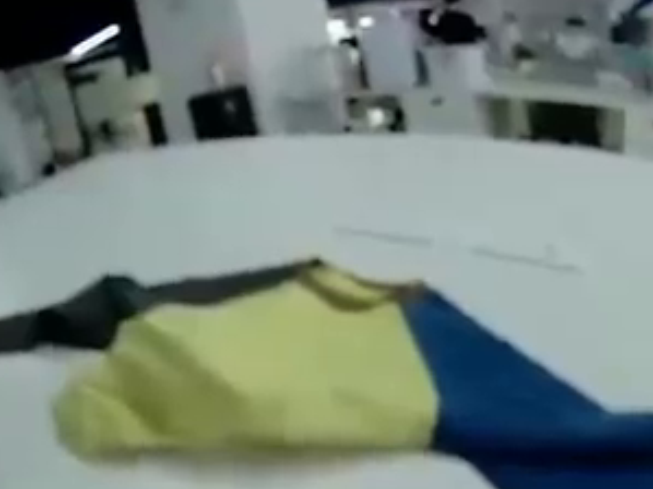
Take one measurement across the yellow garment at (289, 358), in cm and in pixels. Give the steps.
True span ≈ 22.7 cm
Endpoints: (100, 363), (421, 356)
Apparent span = √((421 - 100)² + (363 - 356)²) = 321 px
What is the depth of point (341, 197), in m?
0.69
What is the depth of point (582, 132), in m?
2.43
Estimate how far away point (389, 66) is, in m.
2.19
